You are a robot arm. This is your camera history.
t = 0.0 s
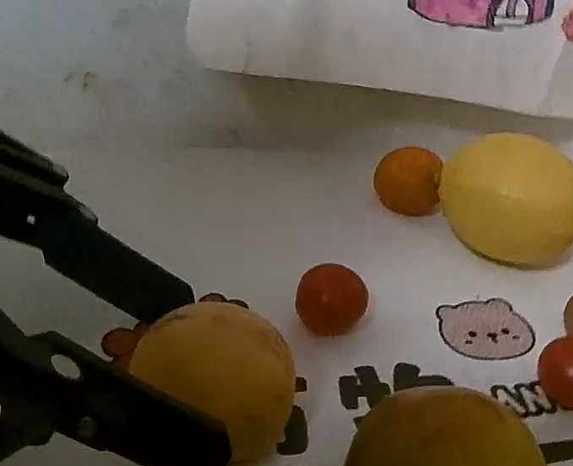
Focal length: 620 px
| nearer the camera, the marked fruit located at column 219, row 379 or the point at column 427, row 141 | The marked fruit located at column 219, row 379. |
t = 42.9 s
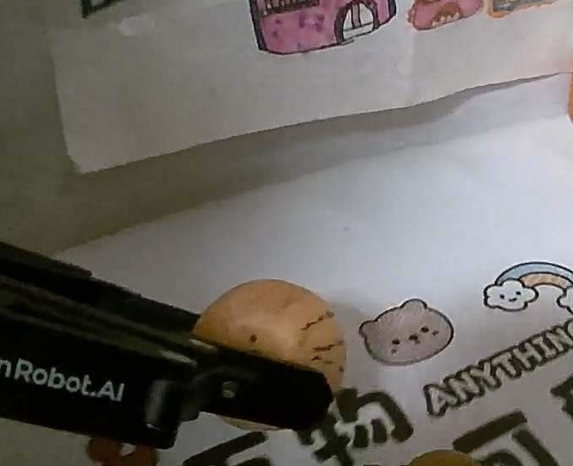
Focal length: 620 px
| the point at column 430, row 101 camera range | 38 cm. |
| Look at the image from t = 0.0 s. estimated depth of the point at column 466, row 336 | 23 cm. |
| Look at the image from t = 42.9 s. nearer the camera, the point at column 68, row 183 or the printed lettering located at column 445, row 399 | The printed lettering located at column 445, row 399. |
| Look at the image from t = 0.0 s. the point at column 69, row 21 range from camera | 28 cm. |
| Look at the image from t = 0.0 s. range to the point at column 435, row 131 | 34 cm. |
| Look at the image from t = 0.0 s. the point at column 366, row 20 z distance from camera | 29 cm. |
